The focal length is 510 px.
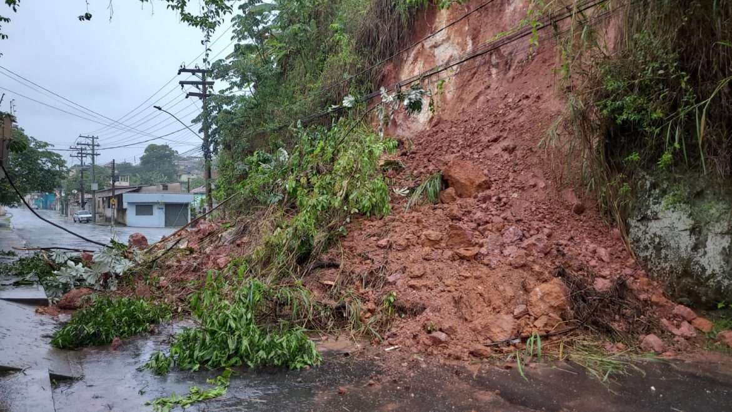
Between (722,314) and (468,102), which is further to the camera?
(468,102)

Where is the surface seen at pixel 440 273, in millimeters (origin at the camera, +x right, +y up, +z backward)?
(956, -860, -6492)

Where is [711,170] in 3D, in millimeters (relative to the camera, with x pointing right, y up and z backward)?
(3846, 394, -5656)

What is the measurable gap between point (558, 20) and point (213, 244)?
7867mm

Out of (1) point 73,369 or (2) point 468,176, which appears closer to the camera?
(1) point 73,369

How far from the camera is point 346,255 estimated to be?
7.61 m

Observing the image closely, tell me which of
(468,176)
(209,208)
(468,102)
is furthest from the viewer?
(209,208)

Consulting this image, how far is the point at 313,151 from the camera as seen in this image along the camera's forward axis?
10273mm

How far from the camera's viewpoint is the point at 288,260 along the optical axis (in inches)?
306

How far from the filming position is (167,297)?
8.20m

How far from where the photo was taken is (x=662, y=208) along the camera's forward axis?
6012mm

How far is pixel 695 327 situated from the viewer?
541 cm

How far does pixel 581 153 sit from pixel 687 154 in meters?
1.43

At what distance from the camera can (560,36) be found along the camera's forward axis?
310 inches

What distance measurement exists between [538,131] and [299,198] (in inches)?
164

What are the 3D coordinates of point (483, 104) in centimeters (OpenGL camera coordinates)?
(226, 195, -980)

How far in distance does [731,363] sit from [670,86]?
3069mm

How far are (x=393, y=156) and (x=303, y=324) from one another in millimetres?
4745

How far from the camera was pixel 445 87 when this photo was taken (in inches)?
422

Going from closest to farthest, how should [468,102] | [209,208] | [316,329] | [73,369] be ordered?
[73,369] → [316,329] → [468,102] → [209,208]

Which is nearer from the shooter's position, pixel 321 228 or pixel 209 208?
pixel 321 228

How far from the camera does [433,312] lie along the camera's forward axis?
19.1 ft

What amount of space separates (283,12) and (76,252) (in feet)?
28.8
